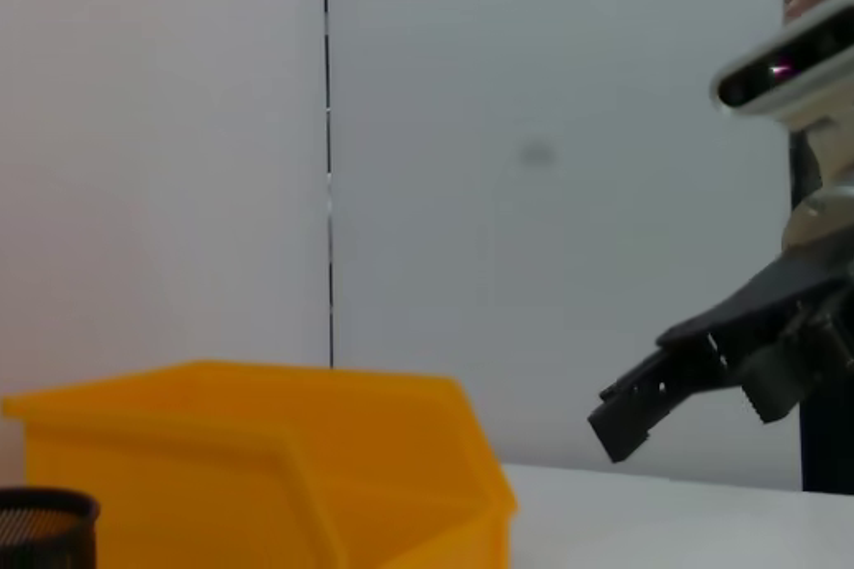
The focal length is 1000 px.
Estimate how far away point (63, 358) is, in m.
0.62
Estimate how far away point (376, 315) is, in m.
0.90
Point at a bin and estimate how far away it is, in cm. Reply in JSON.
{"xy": [218, 464], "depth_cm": 43.5}
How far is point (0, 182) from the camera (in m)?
0.59
